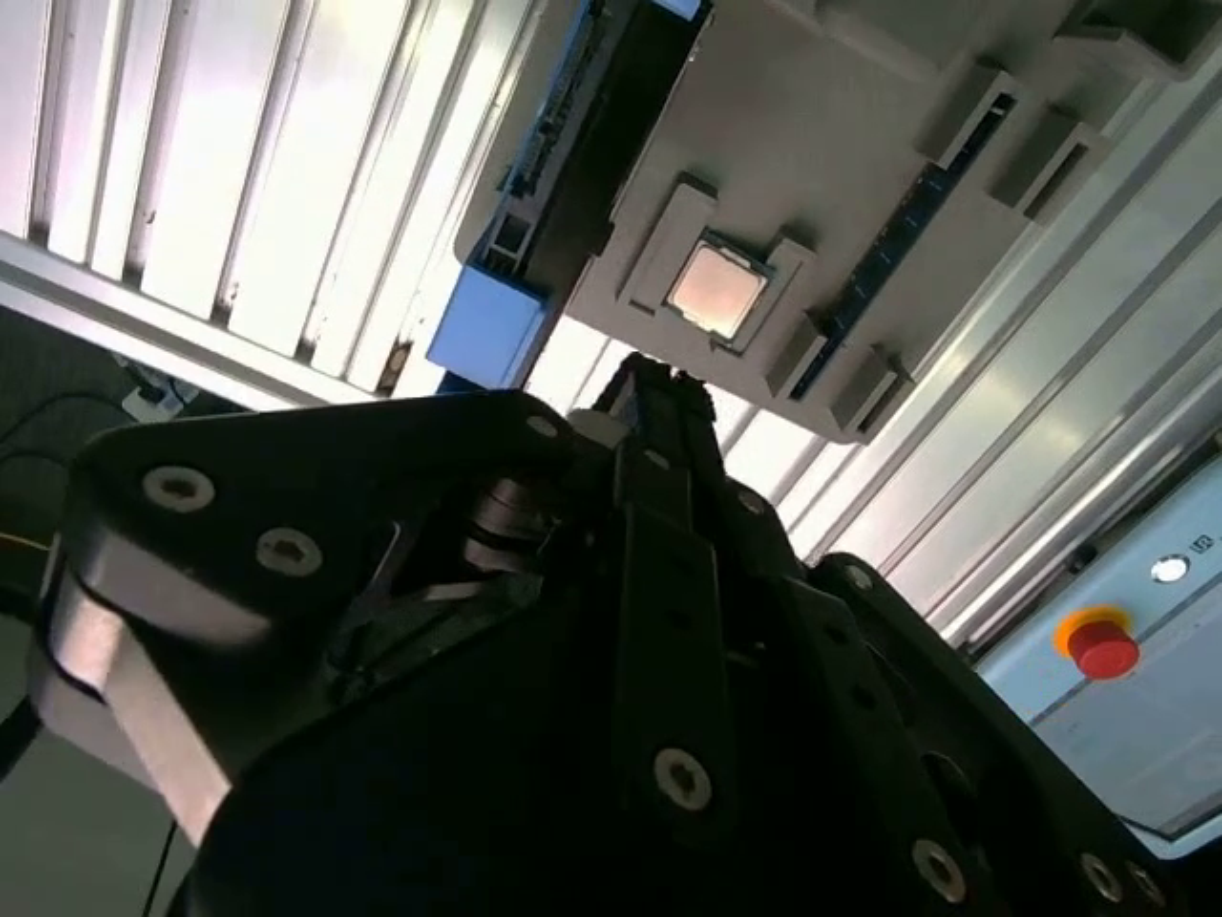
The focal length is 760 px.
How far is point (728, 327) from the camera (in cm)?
32.3
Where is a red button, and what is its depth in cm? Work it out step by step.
Position in the image: (1104, 654)
Edge pixels: (1080, 670), (1123, 632)
Apparent span = √((1123 − 1080)² + (670 − 632)²) = 57 px
True span ≈ 2.8 cm
Distance from the camera = focal length × true span / apparent span = 760 × 2.8 / 57 = 37.3 cm
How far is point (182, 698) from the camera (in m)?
0.07
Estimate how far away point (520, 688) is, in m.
0.07
